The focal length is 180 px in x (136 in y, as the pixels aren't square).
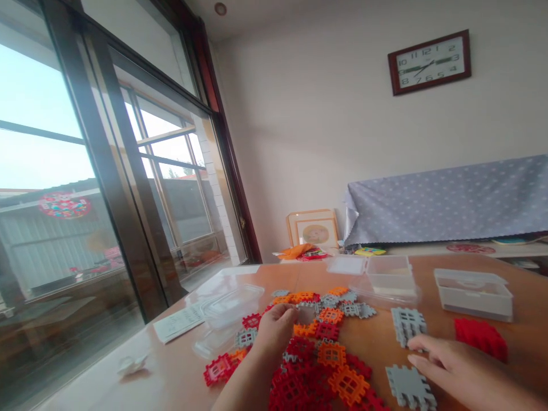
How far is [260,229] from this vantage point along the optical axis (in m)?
1.874

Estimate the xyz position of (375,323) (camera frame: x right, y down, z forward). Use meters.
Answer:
(0.262, 0.404, 0.441)

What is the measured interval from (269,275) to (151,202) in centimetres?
71.3

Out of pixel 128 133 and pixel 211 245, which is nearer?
pixel 128 133

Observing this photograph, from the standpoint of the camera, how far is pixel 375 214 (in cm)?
142.1

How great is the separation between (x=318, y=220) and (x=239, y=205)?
0.771 m

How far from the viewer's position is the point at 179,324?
1.814 feet

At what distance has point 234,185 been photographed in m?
1.666

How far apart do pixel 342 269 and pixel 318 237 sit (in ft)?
4.306

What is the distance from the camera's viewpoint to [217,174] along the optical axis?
1.699 m

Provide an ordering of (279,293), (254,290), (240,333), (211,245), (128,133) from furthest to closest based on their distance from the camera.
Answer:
(211,245), (128,133), (279,293), (254,290), (240,333)

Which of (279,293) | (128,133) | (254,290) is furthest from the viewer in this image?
(128,133)

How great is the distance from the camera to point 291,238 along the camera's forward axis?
184.4cm

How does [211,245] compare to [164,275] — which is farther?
[211,245]

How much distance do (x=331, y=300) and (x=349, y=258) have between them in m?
0.177

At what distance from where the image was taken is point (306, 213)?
5.780 feet

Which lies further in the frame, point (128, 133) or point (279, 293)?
point (128, 133)

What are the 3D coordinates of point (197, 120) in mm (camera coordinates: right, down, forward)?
(-658, -973, 1658)

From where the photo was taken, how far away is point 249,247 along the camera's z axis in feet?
5.789

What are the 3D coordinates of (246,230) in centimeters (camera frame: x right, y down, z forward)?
(-25.7, 31.3, 171.4)

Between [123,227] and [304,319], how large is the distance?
825 millimetres

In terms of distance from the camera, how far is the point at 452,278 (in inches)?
16.16

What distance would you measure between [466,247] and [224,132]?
7.661 feet
